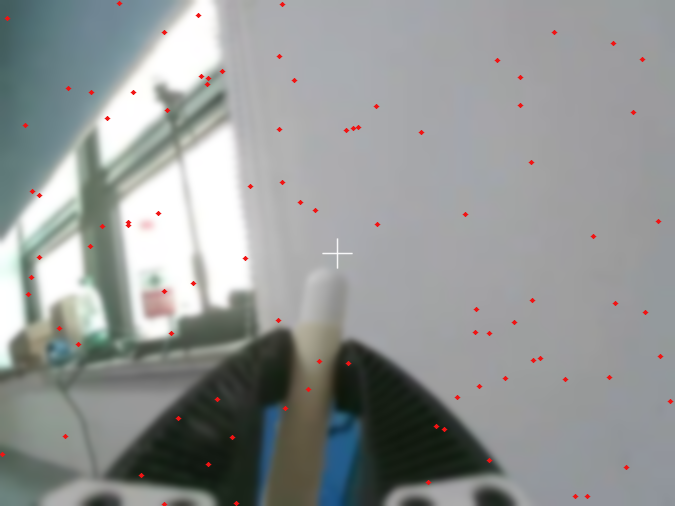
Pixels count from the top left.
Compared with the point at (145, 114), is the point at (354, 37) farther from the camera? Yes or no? no
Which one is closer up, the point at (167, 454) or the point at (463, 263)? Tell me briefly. It's the point at (167, 454).
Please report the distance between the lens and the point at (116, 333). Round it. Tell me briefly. Estimated at 138cm.
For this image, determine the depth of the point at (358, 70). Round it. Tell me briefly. Looks like 52cm.
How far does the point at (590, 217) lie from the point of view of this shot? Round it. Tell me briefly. Estimated at 36cm.
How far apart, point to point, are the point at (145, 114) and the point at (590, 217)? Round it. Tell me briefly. It comes to 118cm.
